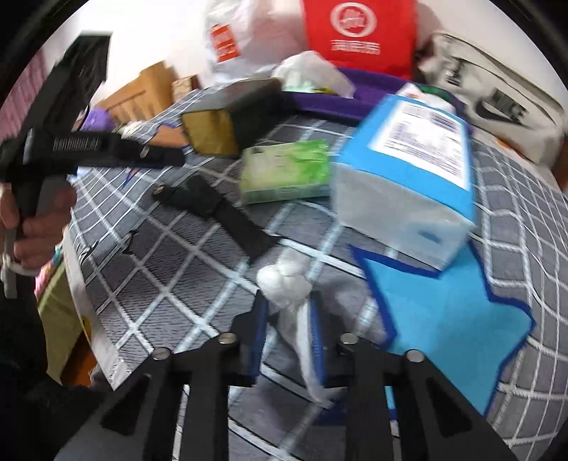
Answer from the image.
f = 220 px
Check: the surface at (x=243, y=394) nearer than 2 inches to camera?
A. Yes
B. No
B. No
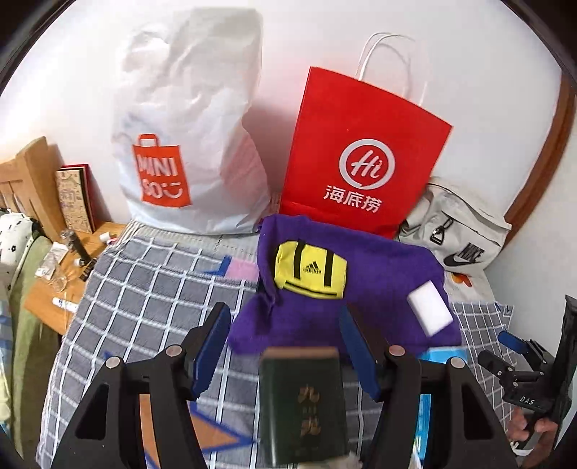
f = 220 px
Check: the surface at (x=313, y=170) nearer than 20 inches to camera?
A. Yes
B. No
A. Yes
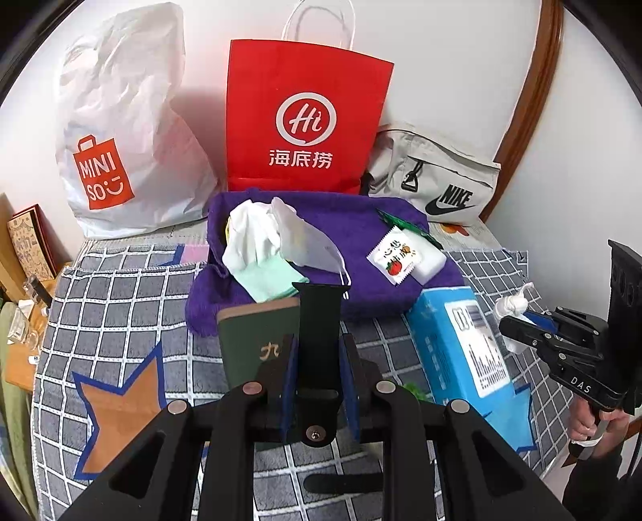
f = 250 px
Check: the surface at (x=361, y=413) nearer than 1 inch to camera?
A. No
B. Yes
A. No
